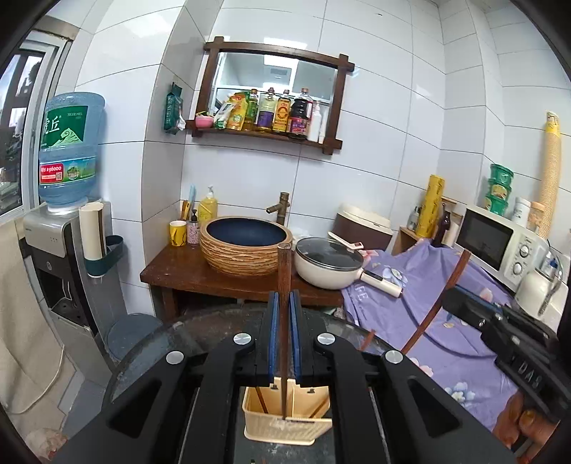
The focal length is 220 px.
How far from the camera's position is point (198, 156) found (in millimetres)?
1003

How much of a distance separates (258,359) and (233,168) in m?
1.08

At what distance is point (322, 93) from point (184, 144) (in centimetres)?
75.6

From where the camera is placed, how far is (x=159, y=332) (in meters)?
0.48

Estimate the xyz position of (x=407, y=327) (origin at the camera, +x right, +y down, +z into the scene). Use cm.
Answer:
(47.2, 33.7, 69.9)

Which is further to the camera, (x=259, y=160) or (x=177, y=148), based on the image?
(x=259, y=160)

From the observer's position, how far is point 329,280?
2.590 feet

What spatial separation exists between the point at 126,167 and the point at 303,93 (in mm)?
811

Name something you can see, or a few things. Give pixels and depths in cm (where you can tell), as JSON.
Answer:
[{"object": "dark round worktop", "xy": [214, 321], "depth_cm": 58.1}, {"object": "cream utensil holder", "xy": [286, 425], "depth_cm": 23.3}, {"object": "microwave", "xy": [496, 243]}, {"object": "basin", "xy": [246, 243]}, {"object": "purple floral cloth", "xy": [428, 303], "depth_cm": 75.2}, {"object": "lidded white pan", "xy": [330, 264], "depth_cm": 77.9}]

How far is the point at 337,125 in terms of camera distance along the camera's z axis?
972 millimetres

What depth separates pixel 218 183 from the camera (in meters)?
1.06

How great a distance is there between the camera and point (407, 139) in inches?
40.97

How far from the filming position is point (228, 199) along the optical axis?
110.0 cm

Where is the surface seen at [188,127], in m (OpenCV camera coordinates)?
(-0.474, -0.553, 0.900)

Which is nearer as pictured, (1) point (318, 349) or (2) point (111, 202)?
(1) point (318, 349)

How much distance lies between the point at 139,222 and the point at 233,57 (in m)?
0.93

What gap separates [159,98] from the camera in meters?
0.58

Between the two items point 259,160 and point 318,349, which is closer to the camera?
point 318,349
